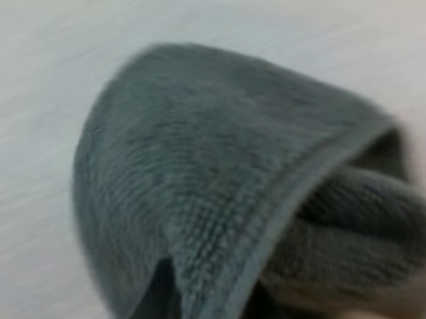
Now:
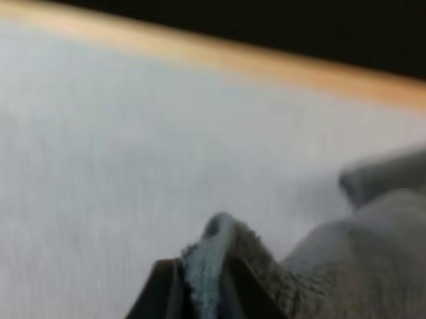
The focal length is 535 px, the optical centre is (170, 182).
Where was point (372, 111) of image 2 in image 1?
out of view
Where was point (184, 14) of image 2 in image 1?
out of view
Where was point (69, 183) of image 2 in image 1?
out of view
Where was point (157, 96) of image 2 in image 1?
out of view
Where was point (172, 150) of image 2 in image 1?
out of view
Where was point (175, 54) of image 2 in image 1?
out of view
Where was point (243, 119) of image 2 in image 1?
out of view
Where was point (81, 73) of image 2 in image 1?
out of view
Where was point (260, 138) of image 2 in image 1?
out of view
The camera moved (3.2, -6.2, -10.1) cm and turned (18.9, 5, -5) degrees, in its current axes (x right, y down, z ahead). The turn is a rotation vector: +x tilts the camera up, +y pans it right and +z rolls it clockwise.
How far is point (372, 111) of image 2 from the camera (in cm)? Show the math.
Match in image 1: out of view, so can't triangulate
Depth by eye ≈ 52.0 cm
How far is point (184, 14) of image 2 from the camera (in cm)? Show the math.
Match in image 1: out of view, so can't triangulate
Depth by eye ≈ 65.5 cm
